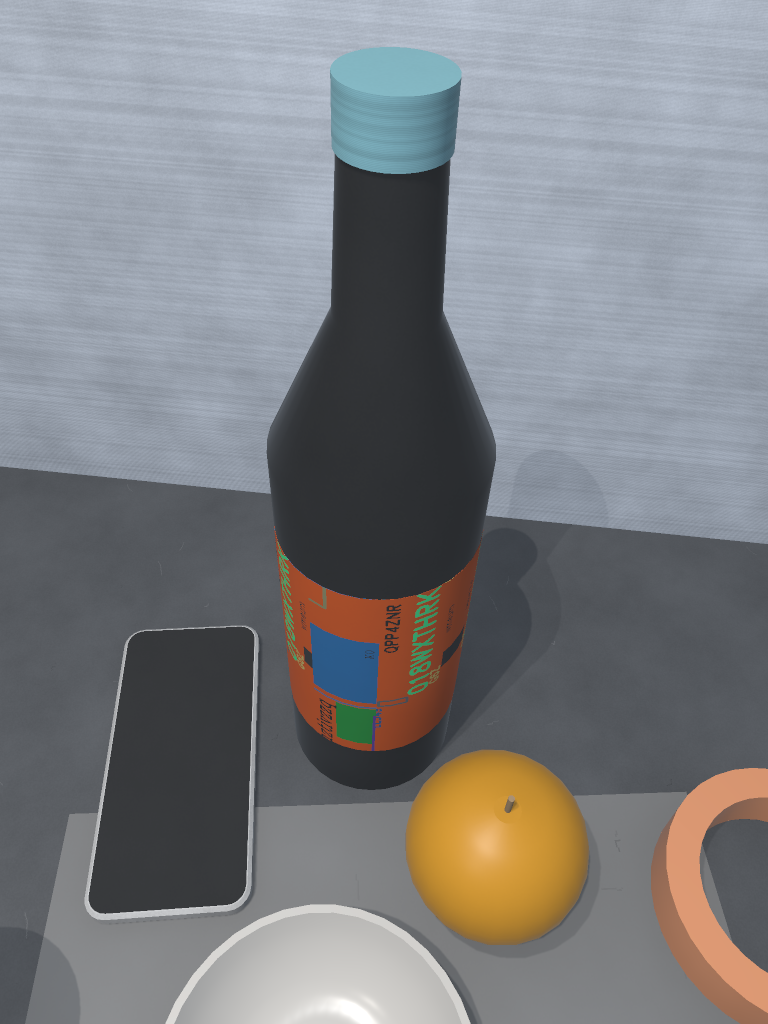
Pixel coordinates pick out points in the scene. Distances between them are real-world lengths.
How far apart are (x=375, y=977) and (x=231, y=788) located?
0.10 m

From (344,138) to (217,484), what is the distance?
44.4 centimetres

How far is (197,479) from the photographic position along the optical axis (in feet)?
2.00

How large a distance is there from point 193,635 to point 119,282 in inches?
8.63

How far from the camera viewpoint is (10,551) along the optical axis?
0.47 meters

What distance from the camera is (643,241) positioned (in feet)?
1.43

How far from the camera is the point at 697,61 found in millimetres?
369

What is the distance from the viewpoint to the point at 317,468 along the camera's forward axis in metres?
0.24

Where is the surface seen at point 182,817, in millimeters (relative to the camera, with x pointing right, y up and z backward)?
(-89, -136, -363)

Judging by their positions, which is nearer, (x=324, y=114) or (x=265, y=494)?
(x=324, y=114)

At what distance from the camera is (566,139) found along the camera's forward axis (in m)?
0.40

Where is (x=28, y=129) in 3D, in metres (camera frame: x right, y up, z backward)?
(-0.185, 0.199, -0.426)

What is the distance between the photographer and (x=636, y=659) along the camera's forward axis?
0.44m

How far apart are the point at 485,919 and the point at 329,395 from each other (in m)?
0.20

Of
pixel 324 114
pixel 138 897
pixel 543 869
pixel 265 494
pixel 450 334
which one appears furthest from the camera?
pixel 265 494

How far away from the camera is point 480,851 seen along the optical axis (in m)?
0.30

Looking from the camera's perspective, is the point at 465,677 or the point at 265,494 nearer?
the point at 465,677
